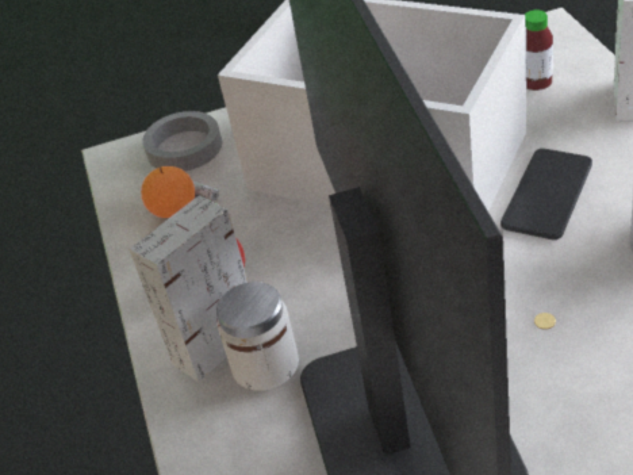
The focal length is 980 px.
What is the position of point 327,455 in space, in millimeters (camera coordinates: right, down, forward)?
(11, 200, 908)

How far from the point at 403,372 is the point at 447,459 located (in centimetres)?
26.2

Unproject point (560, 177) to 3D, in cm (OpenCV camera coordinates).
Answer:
(28.9, -7.0, 114.2)

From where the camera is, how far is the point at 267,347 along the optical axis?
942mm

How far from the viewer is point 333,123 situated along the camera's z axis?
0.825 m

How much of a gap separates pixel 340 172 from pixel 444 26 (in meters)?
0.374

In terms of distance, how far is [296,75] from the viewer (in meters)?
1.262

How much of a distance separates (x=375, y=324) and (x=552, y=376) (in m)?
0.253

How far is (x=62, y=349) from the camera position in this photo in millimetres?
2302

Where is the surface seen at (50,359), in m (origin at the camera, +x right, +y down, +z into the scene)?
(-0.600, 0.275, 2.286)

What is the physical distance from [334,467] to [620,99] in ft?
1.981

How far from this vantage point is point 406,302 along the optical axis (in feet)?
2.263

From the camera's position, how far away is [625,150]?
1.173 metres

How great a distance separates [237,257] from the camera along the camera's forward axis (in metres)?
0.980

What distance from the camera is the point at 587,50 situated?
4.405 ft

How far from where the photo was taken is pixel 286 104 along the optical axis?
1098mm
